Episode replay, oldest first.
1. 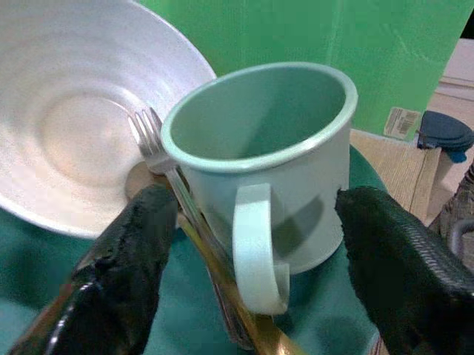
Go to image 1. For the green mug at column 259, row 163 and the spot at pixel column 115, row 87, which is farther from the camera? the spot at pixel column 115, row 87
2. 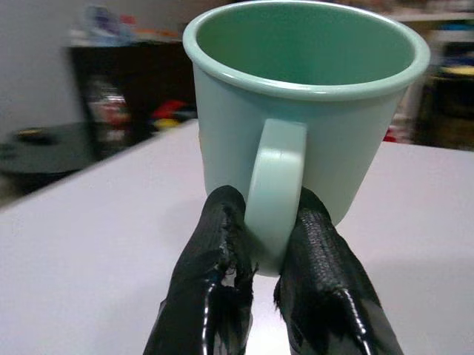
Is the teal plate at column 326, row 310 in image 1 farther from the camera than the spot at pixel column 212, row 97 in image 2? yes
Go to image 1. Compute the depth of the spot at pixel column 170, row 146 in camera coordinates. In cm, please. 12.6 centimeters
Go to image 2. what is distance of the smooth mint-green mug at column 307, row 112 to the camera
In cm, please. 8.2 centimeters
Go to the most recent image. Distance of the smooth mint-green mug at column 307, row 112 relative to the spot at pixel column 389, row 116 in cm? 3.6 centimeters
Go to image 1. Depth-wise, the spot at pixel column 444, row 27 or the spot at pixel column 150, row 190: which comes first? the spot at pixel column 150, row 190
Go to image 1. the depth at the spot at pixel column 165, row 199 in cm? 9.5 centimeters
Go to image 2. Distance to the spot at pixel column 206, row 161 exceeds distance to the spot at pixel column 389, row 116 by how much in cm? 2.9 centimeters
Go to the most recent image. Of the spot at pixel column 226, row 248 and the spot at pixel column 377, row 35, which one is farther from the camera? the spot at pixel column 377, row 35
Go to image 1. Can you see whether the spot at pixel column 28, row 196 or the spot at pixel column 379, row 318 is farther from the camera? the spot at pixel column 28, row 196
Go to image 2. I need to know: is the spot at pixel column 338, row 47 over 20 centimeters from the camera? no
